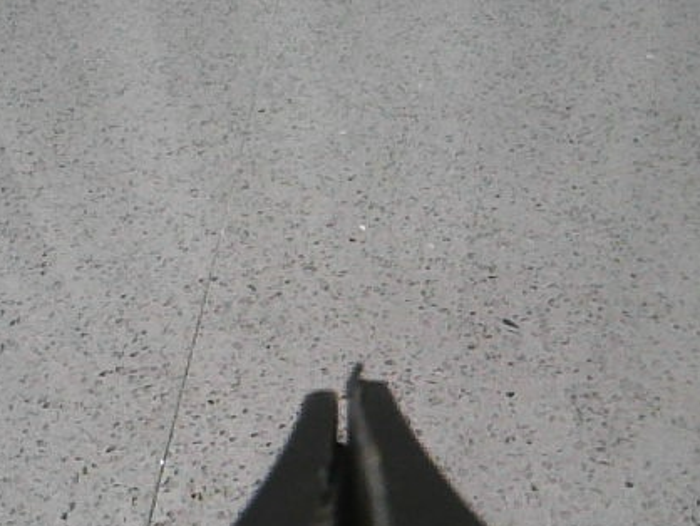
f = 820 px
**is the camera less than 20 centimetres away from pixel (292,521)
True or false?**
true

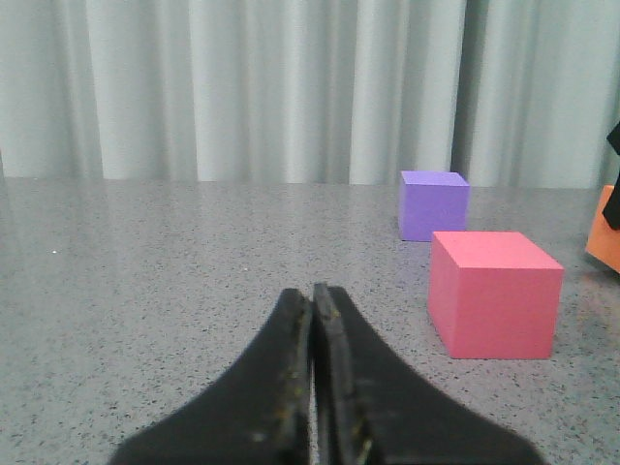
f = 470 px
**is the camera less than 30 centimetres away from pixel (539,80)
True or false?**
false

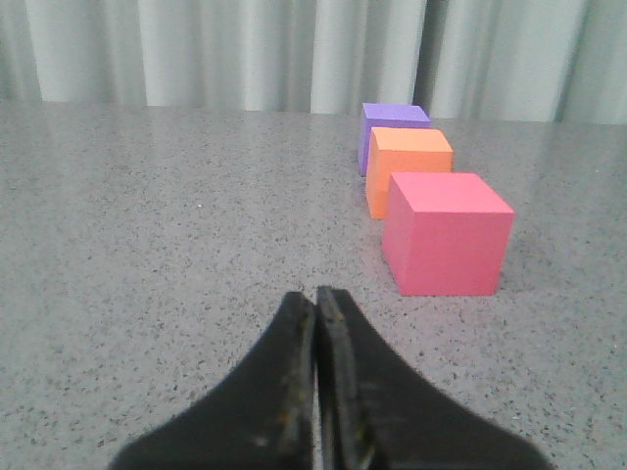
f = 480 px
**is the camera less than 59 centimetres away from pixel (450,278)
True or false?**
true

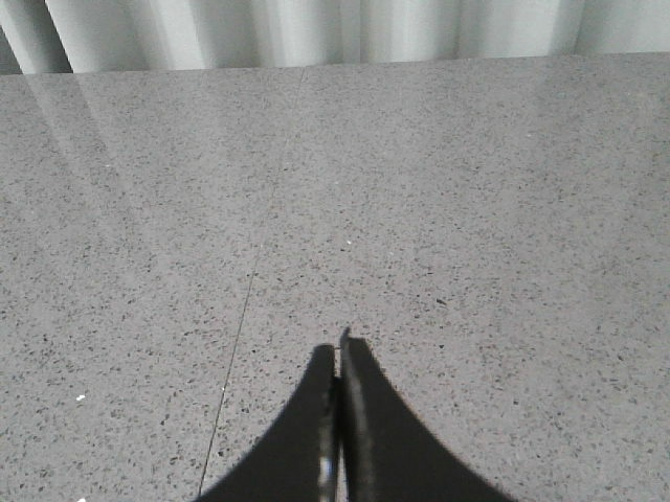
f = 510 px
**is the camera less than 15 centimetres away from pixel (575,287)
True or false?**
false

